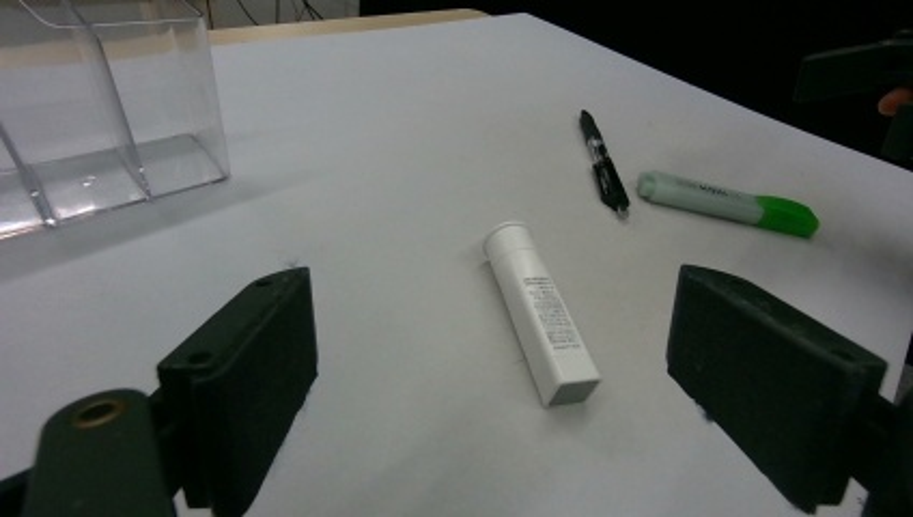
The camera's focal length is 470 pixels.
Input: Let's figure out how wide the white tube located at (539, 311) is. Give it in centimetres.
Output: 2.4 centimeters
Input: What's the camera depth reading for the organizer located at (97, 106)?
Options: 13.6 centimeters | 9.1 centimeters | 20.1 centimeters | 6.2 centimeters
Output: 20.1 centimeters
